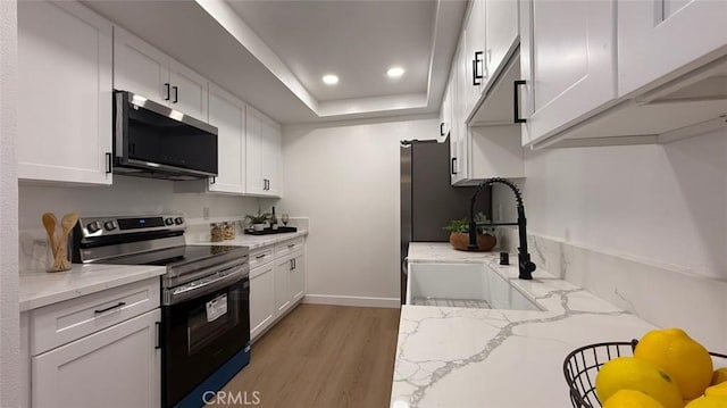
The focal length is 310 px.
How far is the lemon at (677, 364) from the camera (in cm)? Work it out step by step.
Endpoints: (646, 332), (708, 386)
True size ~ 10.5 cm
Size in the image = sqrt((708 - 646)**2 + (386 - 332)**2) = 82 px
Depth = focal length * true size / size in the image = 310 * 10.5 / 82 = 39.7 cm
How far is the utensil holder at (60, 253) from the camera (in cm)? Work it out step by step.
Endpoints: (59, 239), (59, 272)
True size ~ 15.6 cm
Size in the image = 272 - 239 = 33 px
Depth = focal length * true size / size in the image = 310 * 15.6 / 33 = 146.5 cm
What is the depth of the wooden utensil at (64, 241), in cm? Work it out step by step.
Endpoints: (69, 213), (60, 270)
True size ~ 27.8 cm
Size in the image = sqrt((69 - 60)**2 + (270 - 213)**2) = 58 px
Depth = focal length * true size / size in the image = 310 * 27.8 / 58 = 148.6 cm
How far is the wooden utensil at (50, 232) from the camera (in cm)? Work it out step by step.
Endpoints: (45, 213), (56, 257)
True size ~ 21.4 cm
Size in the image = sqrt((56 - 45)**2 + (257 - 213)**2) = 45 px
Depth = focal length * true size / size in the image = 310 * 21.4 / 45 = 147.4 cm
